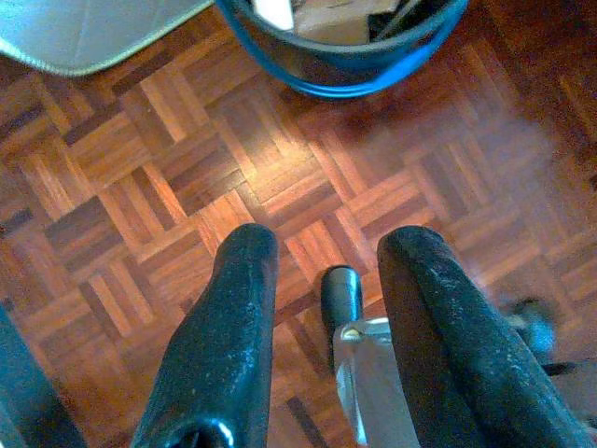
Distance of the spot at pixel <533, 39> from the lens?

About 0.628 metres.

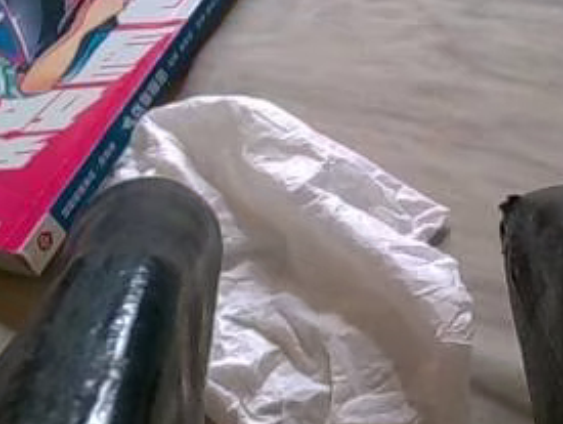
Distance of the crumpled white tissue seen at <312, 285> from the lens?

About 0.237 metres.

